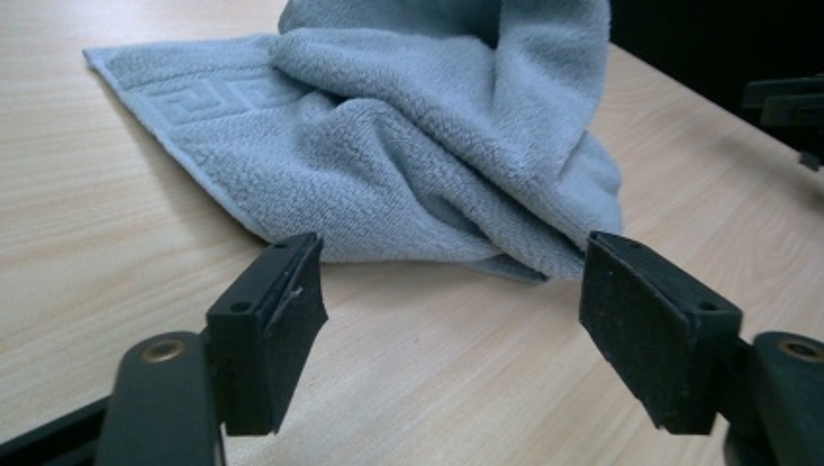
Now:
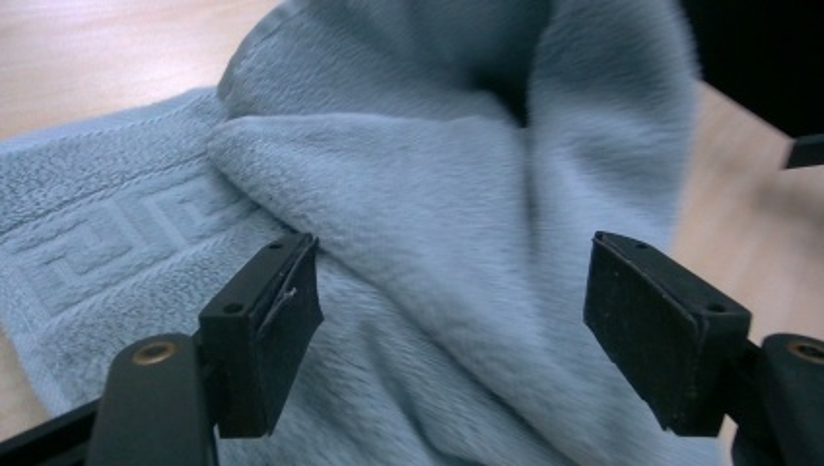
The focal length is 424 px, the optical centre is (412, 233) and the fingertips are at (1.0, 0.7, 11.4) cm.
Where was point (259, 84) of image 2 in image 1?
[310, 9]
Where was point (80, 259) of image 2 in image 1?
[188, 103]
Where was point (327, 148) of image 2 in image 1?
[355, 47]
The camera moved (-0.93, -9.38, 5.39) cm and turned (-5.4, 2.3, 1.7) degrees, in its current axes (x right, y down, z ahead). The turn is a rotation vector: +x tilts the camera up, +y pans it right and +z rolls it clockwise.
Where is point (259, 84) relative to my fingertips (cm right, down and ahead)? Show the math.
Same point in image 1: (310, 9)
Lens distortion: small
Corrected for the turn = (310, 9) rotated by (5.4, -2.3, -1.7) degrees = (278, -44)
Parallax in y = -44 - 84 = -128 px
Pixels from centre = -44 - 233 = -277 px
Depth = (focal length * move down - pixels from centre * move ahead) / parallax = (424 * (-9.38) - (-277) * 5.39) / (-128) = (-3977.12 - (-1493.03)) / (-128) = -2484.09 / (-128) = 19.4 cm
Right of the camera = (x - centre x) * depth / focal length = (259 - 412) * 19.4 / 424 = -7.0 cm
Down from the camera = (y - centre y) * depth / focal length = (84 - 233) * 19.4 / 424 = -6.8 cm
From the fingertips = (right, down, depth) - fingertips = (-7.0, -6.8, 19.4) - (1.0, 0.7, 11.4) = (-8.0, -7.5, 8.0) cm
If I closed now, would that point be between the fingertips? no
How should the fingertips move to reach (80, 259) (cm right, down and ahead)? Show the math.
Same point in image 1: (188, 103)
Lens distortion: small
Corrected for the turn = (188, 103) rotated by (5.4, -2.3, -1.7) degrees = (153, 62)
Parallax in y = 62 - 259 = -197 px
Pixels from centre = 62 - 233 = -171 px
Depth = (focal length * move down - pixels from centre * move ahead) / parallax = (424 * (-9.38) - (-171) * 5.39) / (-197) = (-3977.12 - (-921.69)) / (-197) = -3055.43 / (-197) = 15.5 cm
Right of the camera ≈ -12.3 cm
Down from the camera ≈ 1.0 cm
From the fingertips = (right, down, depth) - fingertips = (-12.3, 1.0, 15.5) - (1.0, 0.7, 11.4) = (-13.3, 0.3, 4.1) cm
If I closed now, would that point be between the fingertips? no
